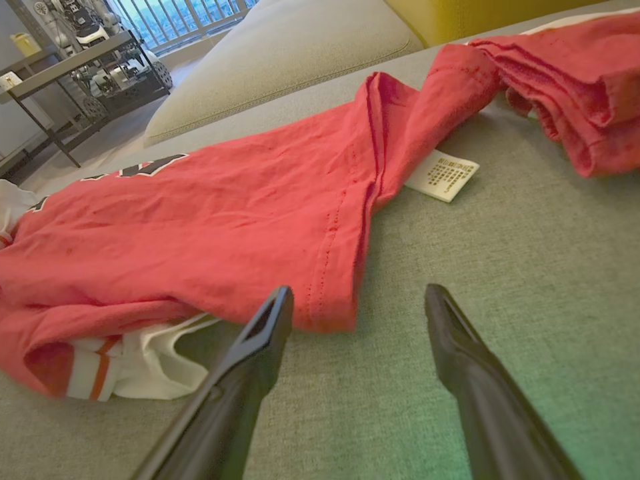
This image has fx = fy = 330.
Prompt: At what distance from the camera does the point at <439, 303> appear? In mm, please. Tell me briefly.
Response: That's 89 millimeters.

Prompt: At what distance from the camera does the point at <223, 25> appear? In mm, please. Tell me briefly.
Response: That's 3483 millimeters.

Prompt: At what distance from the camera does the point at <101, 36> appear? In mm, please. Tell me briefly.
Response: That's 2460 millimeters.

